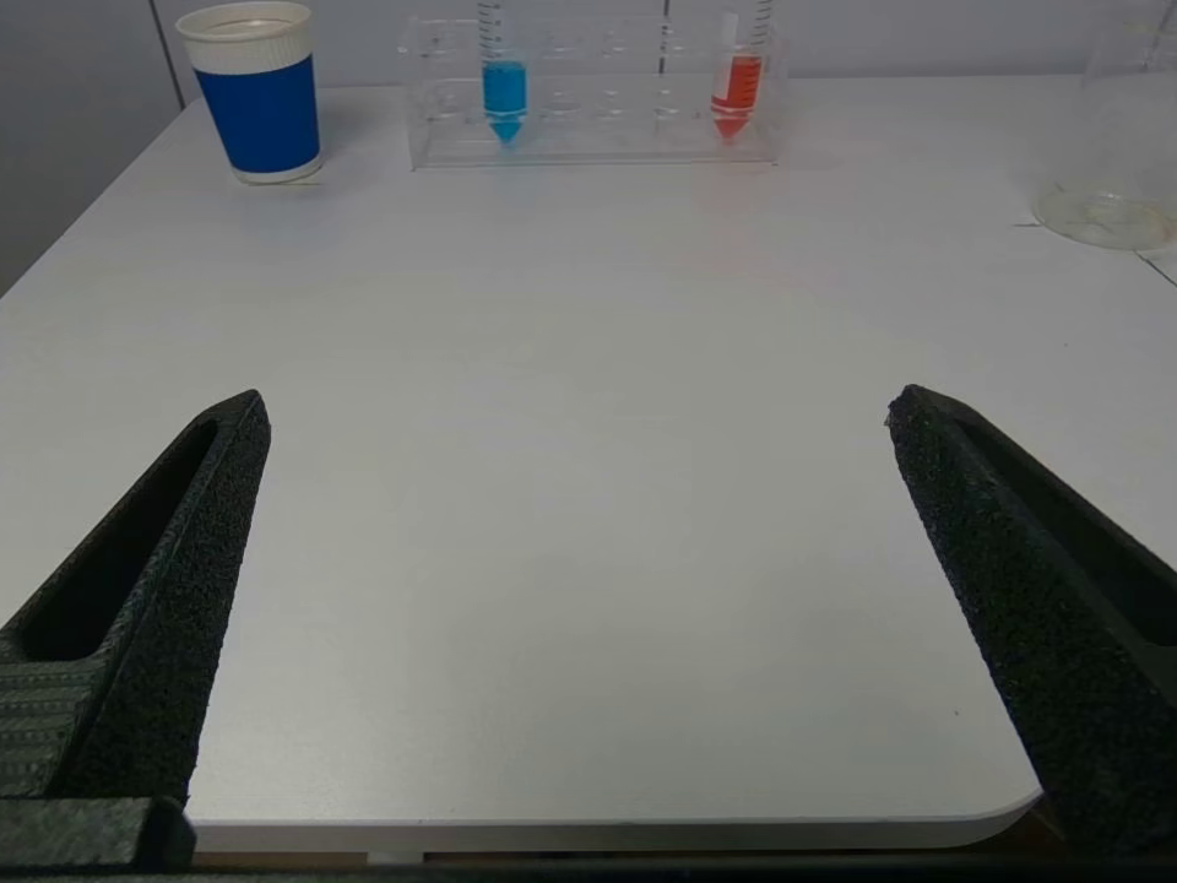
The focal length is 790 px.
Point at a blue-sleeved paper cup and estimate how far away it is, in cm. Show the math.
Position in the image: (248, 38)
Opposite edges: (205, 96), (314, 89)
Size in the image = sqrt((314 - 205)**2 + (96 - 89)**2) = 109 px
True size ~ 6.3 cm
Depth = focal length * true size / size in the image = 790 * 6.3 / 109 = 45.7 cm
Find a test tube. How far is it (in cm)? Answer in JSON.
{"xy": [504, 77], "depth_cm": 50.3}
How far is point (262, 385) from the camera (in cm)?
34.7
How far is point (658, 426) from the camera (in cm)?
32.0
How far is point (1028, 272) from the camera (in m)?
0.403
